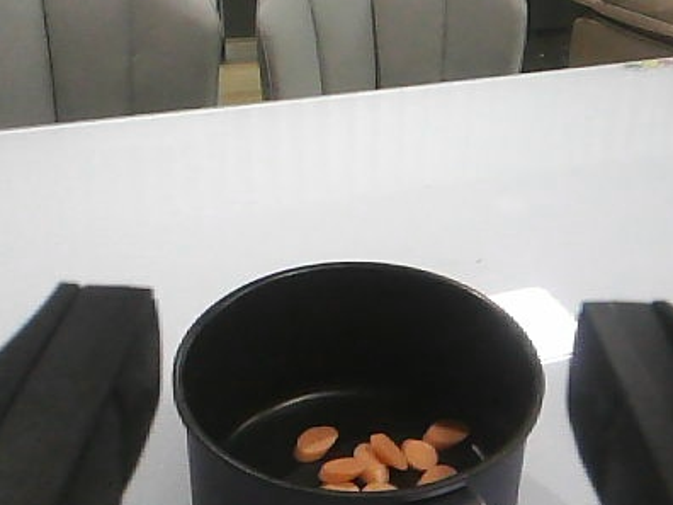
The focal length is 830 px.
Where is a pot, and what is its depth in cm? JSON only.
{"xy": [364, 351], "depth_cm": 47.2}
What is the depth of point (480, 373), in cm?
43.4
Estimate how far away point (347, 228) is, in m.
0.671
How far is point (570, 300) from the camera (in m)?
0.586
